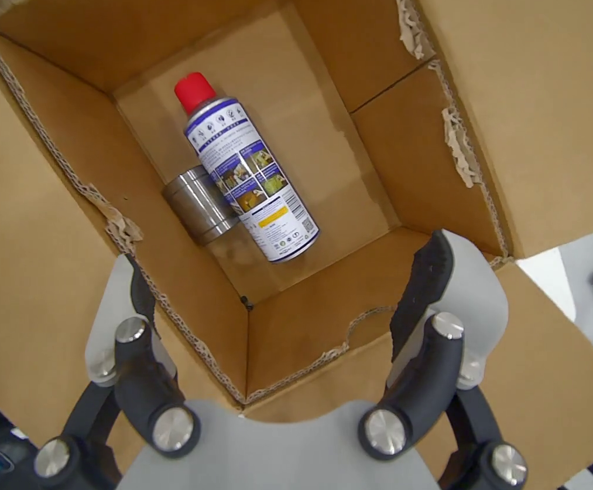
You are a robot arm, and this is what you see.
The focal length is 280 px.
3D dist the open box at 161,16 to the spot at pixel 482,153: 26.7 cm
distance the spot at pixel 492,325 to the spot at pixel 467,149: 14.7 cm
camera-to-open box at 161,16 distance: 21.0 cm
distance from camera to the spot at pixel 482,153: 17.8 cm
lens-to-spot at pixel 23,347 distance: 15.5 cm
